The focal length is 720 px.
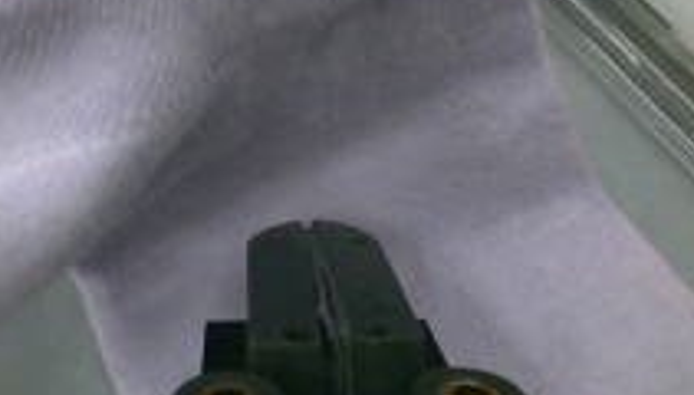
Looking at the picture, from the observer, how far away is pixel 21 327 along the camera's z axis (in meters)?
0.115

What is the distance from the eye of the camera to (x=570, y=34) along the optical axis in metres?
0.146

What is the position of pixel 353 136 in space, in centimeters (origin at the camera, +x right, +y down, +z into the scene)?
(0.0, -0.8, 10.1)

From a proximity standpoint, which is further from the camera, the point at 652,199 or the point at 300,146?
the point at 652,199

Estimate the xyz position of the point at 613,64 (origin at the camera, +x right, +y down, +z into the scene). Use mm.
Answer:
(49, -24, 143)

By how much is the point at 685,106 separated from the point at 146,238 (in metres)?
0.098

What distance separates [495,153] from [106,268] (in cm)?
5.7

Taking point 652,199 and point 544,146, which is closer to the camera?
point 544,146

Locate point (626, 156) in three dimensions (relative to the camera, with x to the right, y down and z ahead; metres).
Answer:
(0.048, -0.007, 0.133)

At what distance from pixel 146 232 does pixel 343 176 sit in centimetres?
2.9

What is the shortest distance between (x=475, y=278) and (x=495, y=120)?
0.022m

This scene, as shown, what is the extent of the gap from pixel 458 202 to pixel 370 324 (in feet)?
0.121

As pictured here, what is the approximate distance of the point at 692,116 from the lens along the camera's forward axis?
5.37 inches

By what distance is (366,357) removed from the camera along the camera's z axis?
0.069m

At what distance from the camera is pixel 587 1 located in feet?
0.492

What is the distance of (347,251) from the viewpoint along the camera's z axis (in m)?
0.088

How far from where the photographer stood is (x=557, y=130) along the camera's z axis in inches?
4.17

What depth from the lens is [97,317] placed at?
0.339 feet

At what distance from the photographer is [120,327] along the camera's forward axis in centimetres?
9.8
